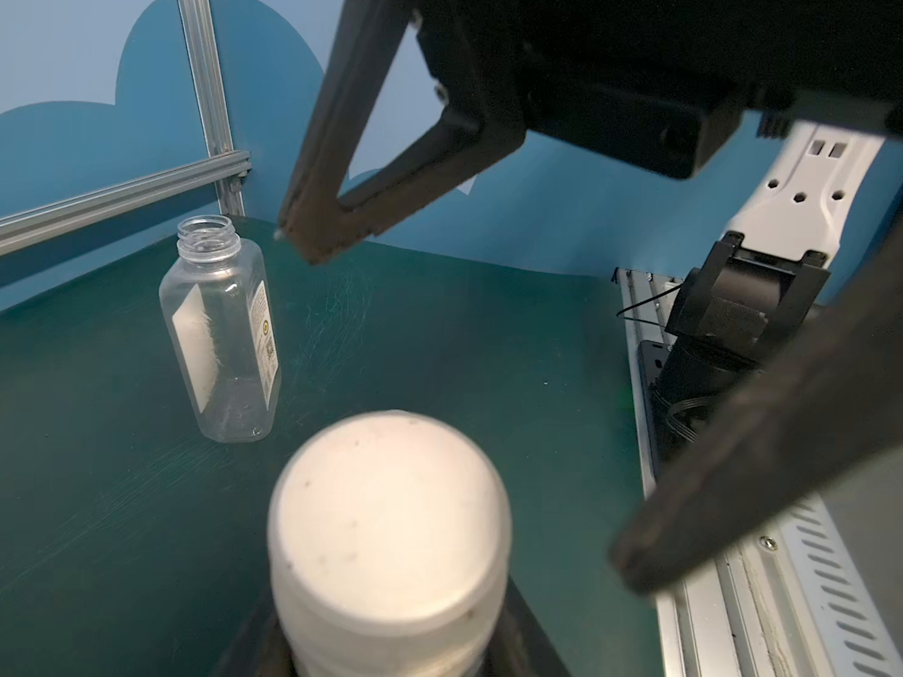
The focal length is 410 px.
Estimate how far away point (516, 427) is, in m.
0.36
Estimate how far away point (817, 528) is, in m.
0.29
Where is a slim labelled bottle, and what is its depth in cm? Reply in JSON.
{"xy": [215, 303], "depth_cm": 26.5}
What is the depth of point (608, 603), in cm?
24.9
